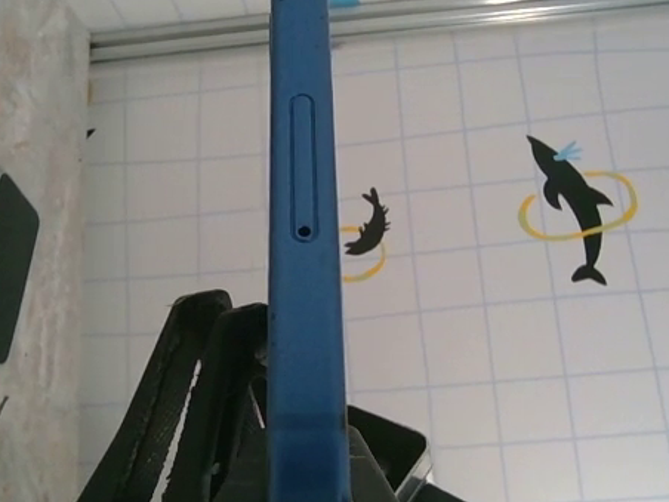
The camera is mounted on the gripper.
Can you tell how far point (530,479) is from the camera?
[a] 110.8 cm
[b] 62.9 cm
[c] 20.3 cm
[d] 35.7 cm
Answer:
b
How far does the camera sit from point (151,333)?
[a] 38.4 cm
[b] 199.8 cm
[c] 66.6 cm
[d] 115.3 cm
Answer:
c
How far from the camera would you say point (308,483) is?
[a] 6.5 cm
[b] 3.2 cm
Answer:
a
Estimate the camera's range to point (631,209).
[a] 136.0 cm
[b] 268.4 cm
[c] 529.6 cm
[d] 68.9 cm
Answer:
d
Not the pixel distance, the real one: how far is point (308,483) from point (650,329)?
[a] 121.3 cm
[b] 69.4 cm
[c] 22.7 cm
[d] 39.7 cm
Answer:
b
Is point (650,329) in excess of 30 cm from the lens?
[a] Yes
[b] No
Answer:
a
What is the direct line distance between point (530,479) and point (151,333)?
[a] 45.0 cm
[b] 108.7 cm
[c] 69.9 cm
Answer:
a
